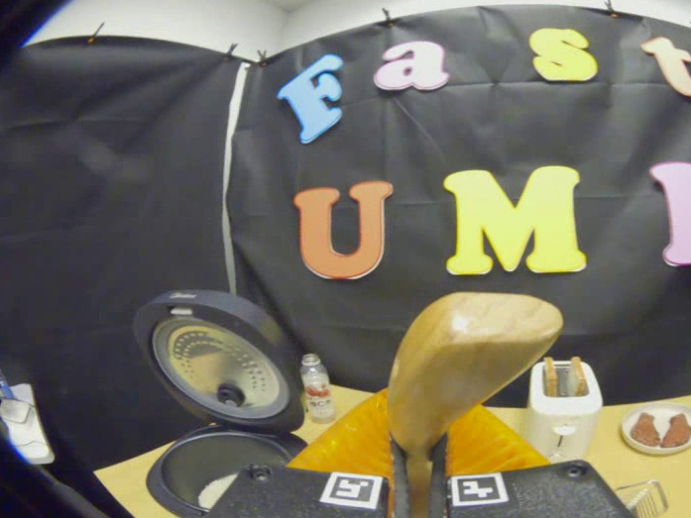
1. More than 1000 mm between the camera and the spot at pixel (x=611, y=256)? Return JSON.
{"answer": false}
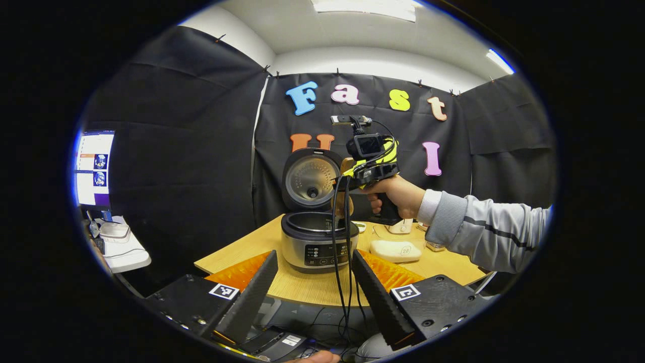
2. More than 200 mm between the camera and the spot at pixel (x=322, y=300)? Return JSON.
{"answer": true}
